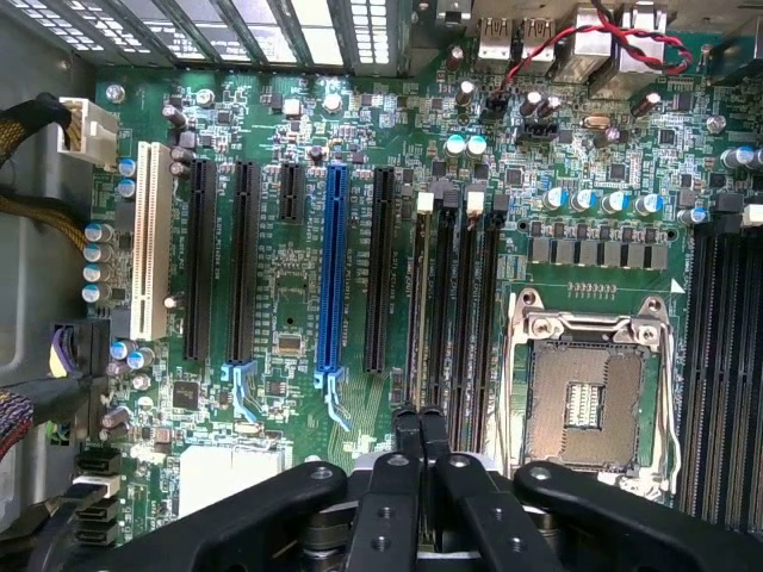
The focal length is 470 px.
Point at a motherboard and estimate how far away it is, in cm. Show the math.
Pixel: (337, 250)
Edge pixels: (90, 306), (690, 264)
Span in pixels = √((690 − 90)² + (306 − 264)²) = 601 px
Physical span ≈ 27.2 cm
Depth = focal length × physical span / span in pixels = 470 × 27.2 / 601 = 21.3 cm
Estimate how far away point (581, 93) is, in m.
0.206
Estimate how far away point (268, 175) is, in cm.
21.2
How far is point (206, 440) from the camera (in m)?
0.217
